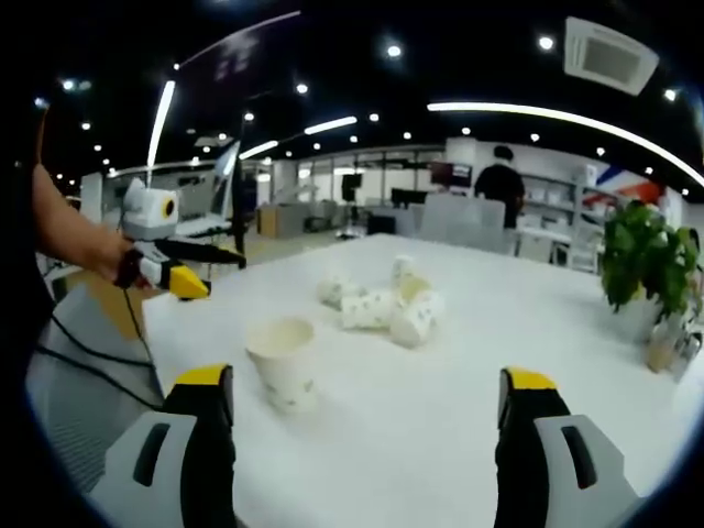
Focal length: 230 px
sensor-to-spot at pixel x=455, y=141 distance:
4.55 m
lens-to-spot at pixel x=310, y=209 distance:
5.76 m
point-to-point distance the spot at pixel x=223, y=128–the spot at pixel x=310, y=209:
3.04 m
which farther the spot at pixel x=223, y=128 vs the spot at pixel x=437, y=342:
the spot at pixel x=223, y=128
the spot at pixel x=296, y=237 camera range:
5.46 m
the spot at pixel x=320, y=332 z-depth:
0.38 m
